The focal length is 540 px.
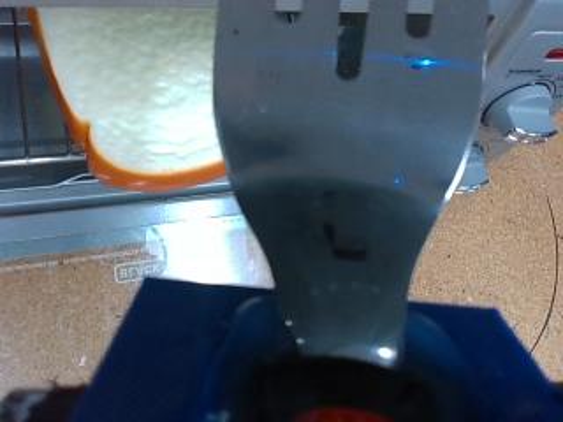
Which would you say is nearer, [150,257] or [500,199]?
[150,257]

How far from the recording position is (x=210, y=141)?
25.1 cm

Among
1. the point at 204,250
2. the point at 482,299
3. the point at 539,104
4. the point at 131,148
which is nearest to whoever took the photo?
the point at 131,148

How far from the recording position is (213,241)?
33.4 cm

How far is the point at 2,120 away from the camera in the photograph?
11.74 inches

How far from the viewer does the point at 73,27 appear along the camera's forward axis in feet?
0.81

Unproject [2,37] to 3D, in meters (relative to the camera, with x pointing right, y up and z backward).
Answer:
(-0.154, 0.093, -0.291)

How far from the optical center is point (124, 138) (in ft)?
0.79

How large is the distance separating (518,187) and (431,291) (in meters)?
0.14

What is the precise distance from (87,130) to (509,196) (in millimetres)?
392

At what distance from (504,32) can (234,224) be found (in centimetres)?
18.4

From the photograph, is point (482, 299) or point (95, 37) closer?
point (95, 37)

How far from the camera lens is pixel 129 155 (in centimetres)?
23.9

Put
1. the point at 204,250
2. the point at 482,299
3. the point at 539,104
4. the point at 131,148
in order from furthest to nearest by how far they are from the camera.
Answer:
the point at 482,299
the point at 204,250
the point at 539,104
the point at 131,148

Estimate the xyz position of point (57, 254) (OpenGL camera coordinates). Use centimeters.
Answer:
(-13.1, -2.4, -30.4)

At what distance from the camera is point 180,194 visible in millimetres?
321

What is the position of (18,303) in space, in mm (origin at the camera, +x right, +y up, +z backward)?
(-173, -59, -347)

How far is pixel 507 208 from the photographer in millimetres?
495

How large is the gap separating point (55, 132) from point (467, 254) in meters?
0.34

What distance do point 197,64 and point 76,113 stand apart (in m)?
0.06

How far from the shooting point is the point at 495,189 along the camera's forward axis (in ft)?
1.63

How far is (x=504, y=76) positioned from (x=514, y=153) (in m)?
0.27

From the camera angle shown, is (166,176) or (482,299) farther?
(482,299)
